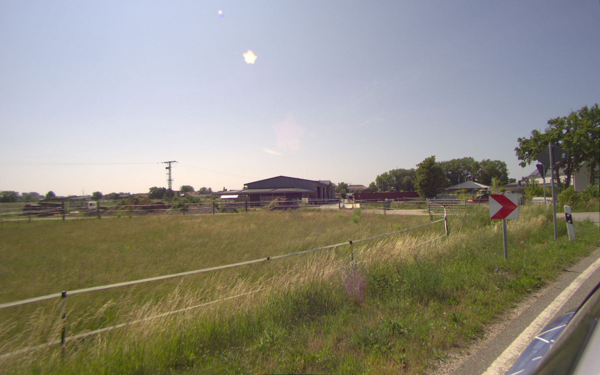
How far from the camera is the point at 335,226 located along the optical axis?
1989cm

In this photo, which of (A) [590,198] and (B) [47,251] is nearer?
(B) [47,251]

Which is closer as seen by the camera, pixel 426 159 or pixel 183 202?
pixel 183 202

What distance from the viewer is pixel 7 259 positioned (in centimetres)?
1360

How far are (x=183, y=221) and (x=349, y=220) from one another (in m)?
16.7

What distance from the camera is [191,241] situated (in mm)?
15682

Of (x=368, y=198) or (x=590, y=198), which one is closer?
(x=590, y=198)

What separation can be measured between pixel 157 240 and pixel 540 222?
18.2 metres

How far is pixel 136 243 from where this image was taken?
16.5 metres

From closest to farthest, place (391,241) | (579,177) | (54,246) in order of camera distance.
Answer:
1. (391,241)
2. (54,246)
3. (579,177)

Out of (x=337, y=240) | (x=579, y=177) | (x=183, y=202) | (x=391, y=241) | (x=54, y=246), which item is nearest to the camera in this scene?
(x=391, y=241)

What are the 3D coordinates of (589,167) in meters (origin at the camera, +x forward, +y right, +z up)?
(63.79, 60.40, 3.35)

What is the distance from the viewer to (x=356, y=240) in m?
15.0

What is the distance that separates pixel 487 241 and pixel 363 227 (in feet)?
34.8

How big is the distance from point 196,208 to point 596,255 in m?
44.6

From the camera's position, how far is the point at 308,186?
72210 mm

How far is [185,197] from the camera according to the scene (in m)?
47.5

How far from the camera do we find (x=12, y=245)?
18.0 metres

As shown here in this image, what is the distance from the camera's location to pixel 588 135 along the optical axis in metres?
50.2

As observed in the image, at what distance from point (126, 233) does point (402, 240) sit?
18.7 metres

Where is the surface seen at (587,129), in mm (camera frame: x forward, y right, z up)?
(50833, 47813, 8624)

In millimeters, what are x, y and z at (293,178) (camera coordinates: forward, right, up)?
(73118, -562, 1204)

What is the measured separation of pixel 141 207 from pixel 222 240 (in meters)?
35.9
